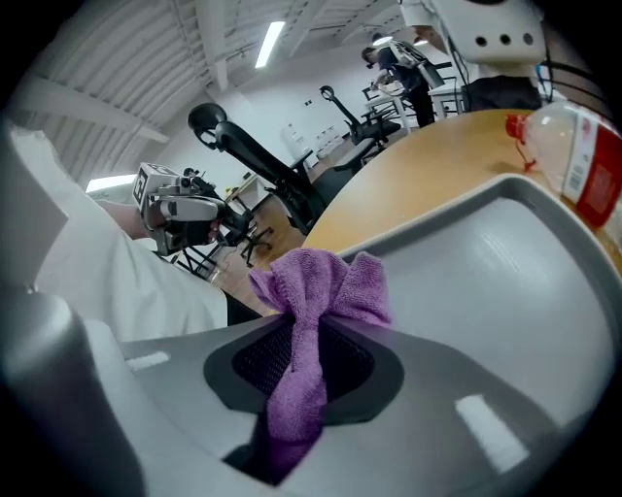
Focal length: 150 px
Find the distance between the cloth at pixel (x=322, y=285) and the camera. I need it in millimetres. 104
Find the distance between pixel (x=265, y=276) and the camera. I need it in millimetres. 105
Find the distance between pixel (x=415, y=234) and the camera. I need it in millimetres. 104
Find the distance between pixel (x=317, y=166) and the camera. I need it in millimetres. 3216
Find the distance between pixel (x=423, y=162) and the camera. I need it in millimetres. 180
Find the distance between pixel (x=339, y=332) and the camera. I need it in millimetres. 77
